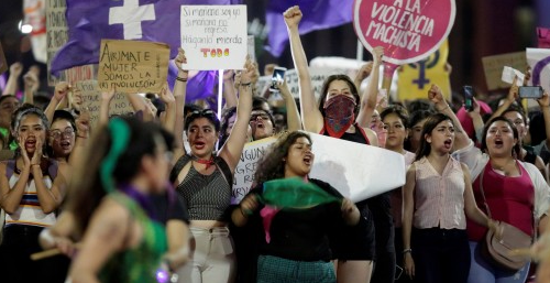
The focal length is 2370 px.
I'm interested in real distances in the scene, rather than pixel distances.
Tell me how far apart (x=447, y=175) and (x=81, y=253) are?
8327 mm

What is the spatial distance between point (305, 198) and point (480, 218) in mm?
2859

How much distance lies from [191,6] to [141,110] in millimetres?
1296

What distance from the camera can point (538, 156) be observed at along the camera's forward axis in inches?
770

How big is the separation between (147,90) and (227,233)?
211 centimetres

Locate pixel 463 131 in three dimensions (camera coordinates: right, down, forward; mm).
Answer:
(1498, -79, 18792)

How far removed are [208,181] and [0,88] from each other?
1357cm

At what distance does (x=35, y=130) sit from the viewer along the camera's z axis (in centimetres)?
1665

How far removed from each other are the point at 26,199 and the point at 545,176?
15.7ft

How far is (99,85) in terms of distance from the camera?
1809cm

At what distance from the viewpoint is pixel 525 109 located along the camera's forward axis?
23716mm

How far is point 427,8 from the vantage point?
20.3 meters

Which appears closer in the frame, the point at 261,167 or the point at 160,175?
the point at 160,175

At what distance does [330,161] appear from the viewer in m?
16.6

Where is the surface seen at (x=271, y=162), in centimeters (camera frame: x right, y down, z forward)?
(-3, 14, 1578)

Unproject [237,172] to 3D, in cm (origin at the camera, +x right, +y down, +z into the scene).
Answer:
(-28, 23, 1757)

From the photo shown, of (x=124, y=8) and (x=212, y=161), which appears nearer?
(x=212, y=161)

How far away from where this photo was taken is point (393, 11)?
66.1 feet

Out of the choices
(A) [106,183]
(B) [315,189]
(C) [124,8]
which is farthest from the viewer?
(C) [124,8]

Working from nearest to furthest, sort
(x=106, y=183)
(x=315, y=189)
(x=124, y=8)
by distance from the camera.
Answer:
1. (x=106, y=183)
2. (x=315, y=189)
3. (x=124, y=8)

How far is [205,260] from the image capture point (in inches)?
628

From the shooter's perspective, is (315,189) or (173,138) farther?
(315,189)

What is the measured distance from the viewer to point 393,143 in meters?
18.6
